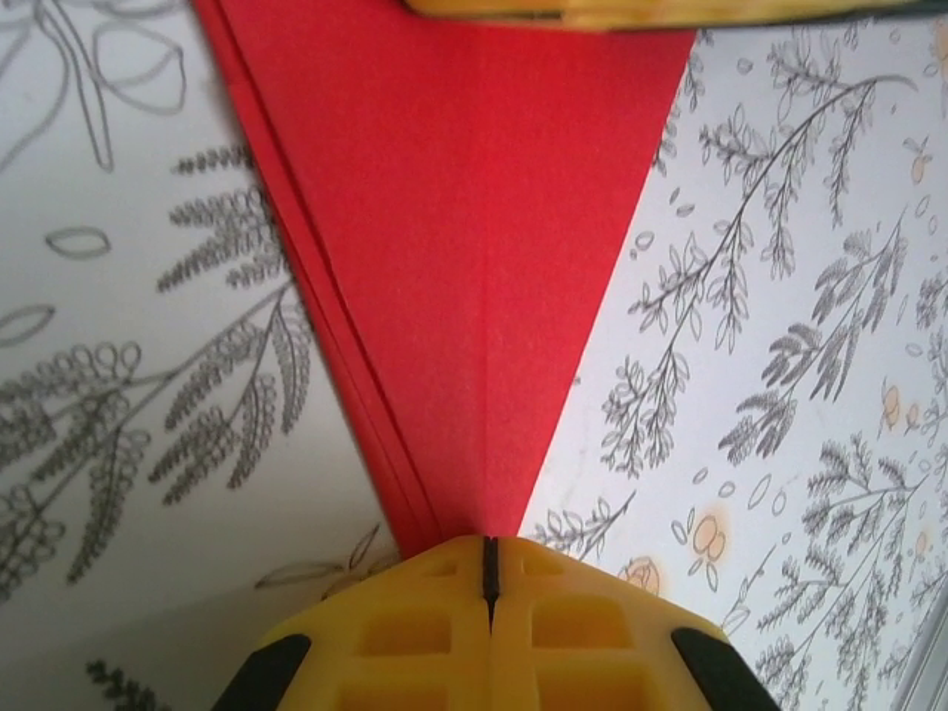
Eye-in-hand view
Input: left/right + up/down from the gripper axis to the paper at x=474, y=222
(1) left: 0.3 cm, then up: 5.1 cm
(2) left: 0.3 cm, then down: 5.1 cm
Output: (1)
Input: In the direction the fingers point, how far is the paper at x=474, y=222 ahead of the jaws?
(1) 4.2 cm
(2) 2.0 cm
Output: (2)
